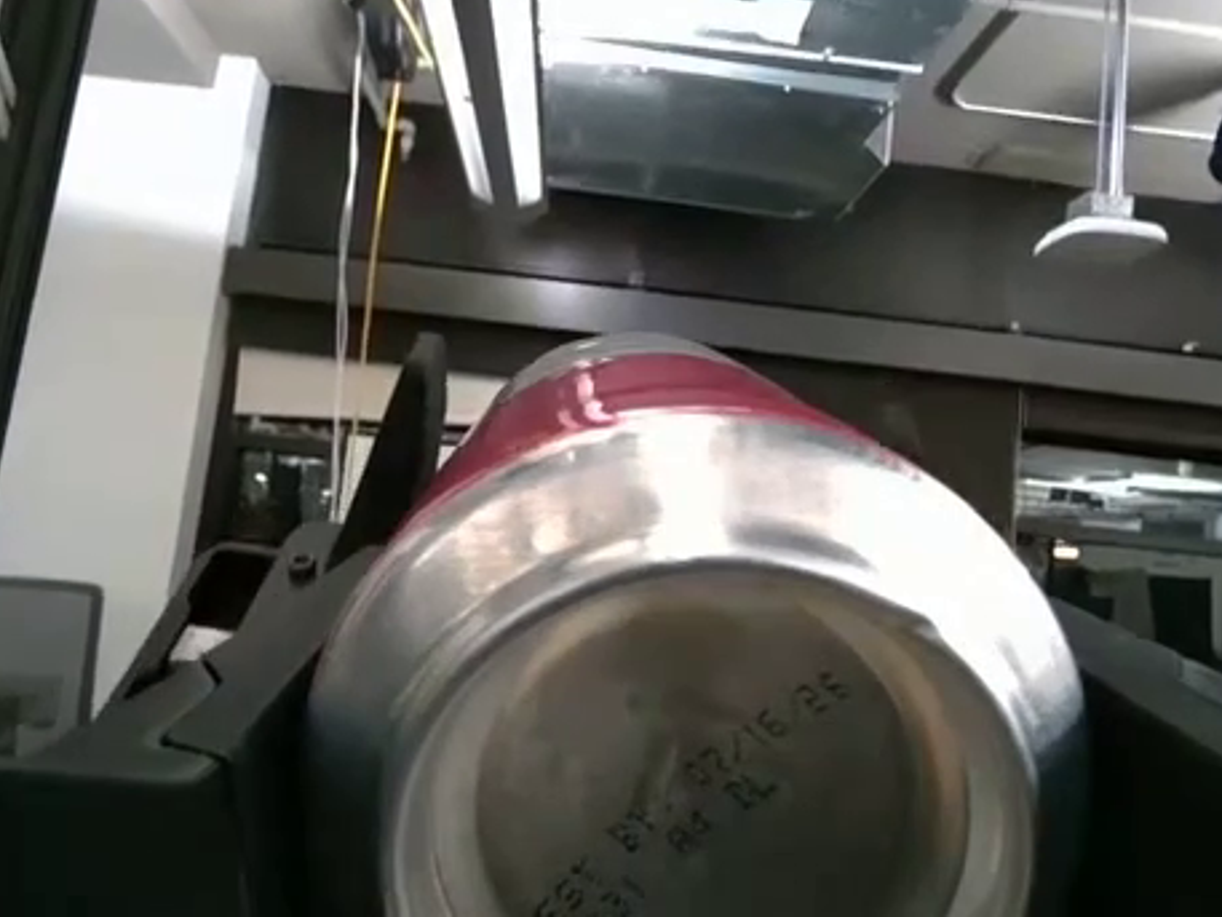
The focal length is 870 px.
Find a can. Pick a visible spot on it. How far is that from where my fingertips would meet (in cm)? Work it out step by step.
Where the fingertips would meet: pixel (681, 582), depth ≈ 10.9 cm
Can: pixel (696, 699), depth ≈ 7.2 cm
Forward = object depth − fingertip depth = 7.2 − 10.9 = -3.7 cm
Right of the fingertips ≈ -0.2 cm
Down from the fingertips ≈ 0.4 cm
Straight-line distance = √(forward² + right² + down²) = √((-3.7)² + (-0.2)² + 0.4²) = 3.7 cm
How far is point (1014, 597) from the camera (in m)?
0.071
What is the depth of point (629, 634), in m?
0.070
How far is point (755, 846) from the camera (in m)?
0.076
